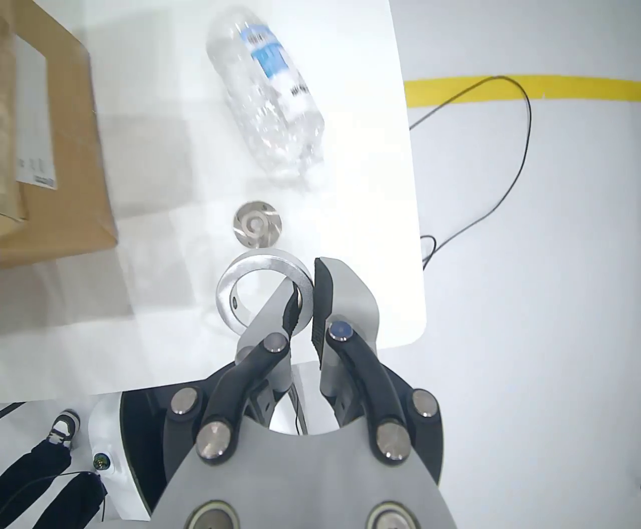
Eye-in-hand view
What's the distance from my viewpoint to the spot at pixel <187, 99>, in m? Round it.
0.27 m

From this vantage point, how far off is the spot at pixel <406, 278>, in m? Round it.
0.32 m

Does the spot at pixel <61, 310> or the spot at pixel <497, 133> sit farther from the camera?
The spot at pixel <497, 133>

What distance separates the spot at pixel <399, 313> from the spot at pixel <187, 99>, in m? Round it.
0.37 m

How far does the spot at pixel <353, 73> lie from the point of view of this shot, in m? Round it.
0.28 m

